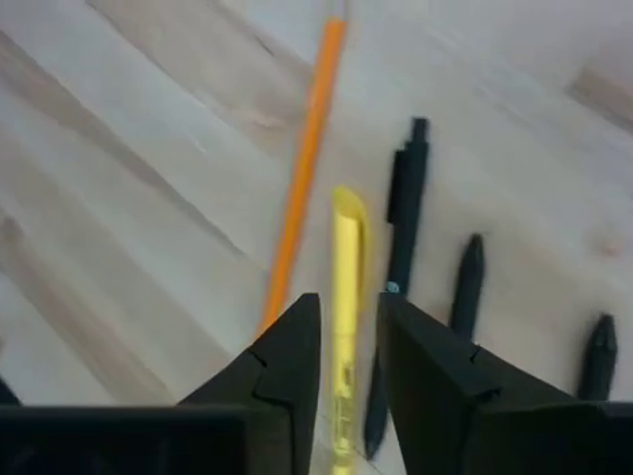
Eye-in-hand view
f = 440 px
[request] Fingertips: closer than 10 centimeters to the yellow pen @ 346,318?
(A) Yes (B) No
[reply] A
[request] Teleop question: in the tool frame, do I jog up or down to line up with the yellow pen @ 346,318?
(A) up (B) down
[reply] B
